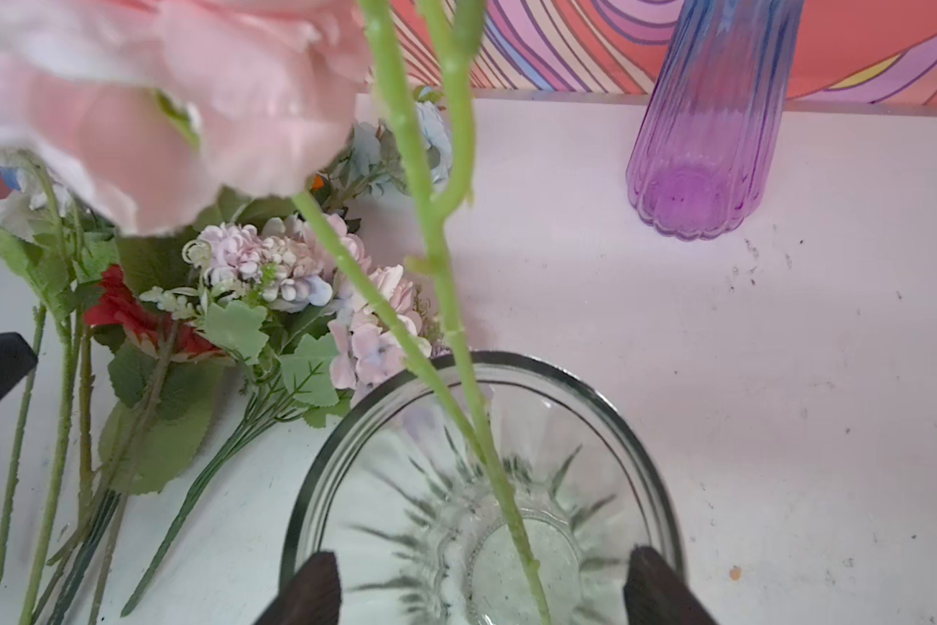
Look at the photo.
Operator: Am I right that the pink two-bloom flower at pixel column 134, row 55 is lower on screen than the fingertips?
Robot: No
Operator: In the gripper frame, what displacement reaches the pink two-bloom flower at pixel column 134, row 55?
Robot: Left by 1.8 inches, up by 3.4 inches and forward by 0.4 inches
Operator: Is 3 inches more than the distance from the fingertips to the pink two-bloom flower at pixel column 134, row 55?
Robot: No
